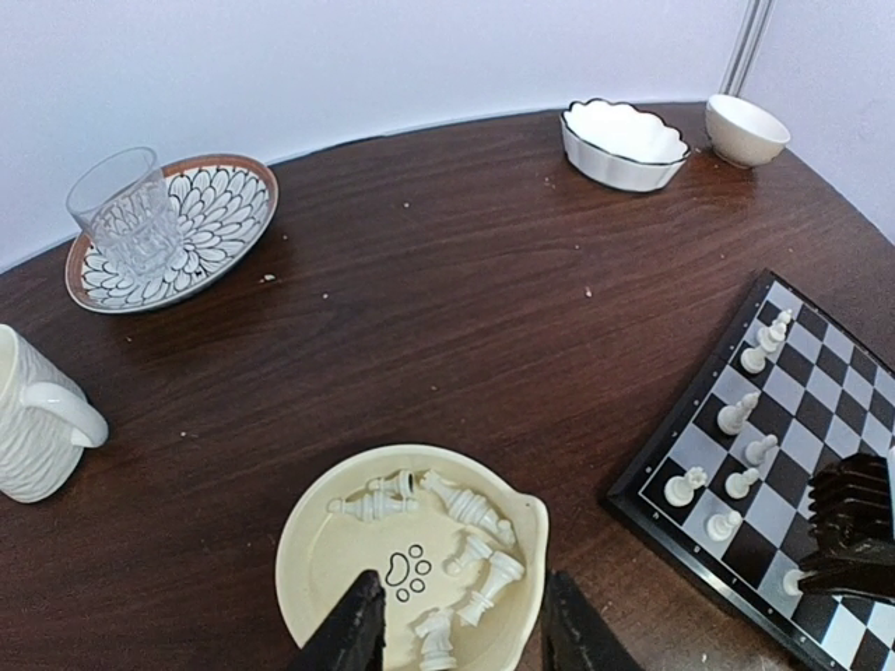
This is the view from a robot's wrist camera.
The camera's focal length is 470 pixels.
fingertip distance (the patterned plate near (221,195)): 0.431 m
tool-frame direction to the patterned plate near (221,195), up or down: up
